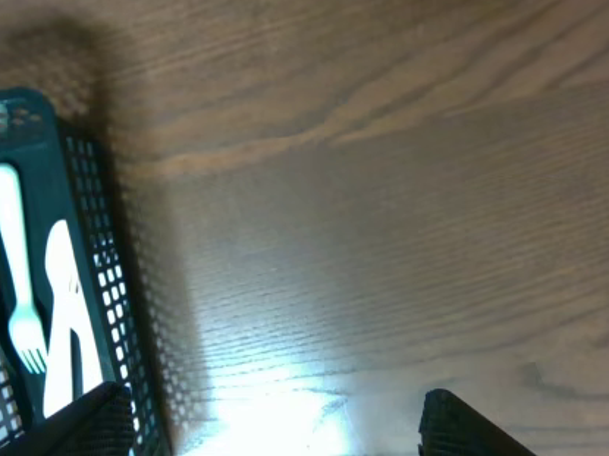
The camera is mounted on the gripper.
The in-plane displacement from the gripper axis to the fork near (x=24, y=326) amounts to 185 millimetres to the left and 125 millimetres down.
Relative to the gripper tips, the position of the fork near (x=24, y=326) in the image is higher.
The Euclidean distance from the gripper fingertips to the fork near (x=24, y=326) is 314 millimetres.
